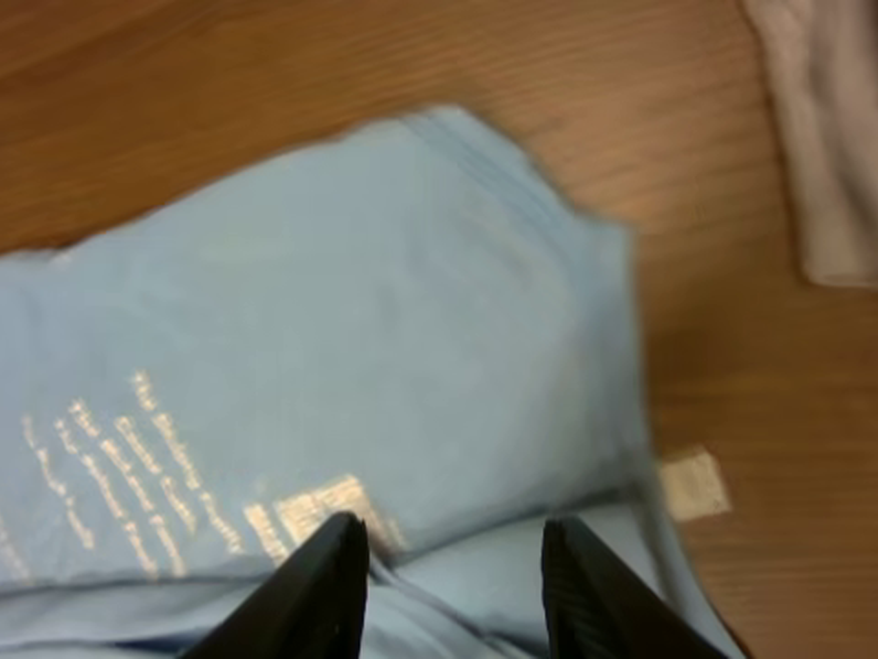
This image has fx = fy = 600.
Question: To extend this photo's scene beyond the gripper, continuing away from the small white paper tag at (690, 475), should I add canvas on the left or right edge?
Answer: left

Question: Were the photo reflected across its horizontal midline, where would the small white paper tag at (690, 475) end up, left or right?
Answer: right

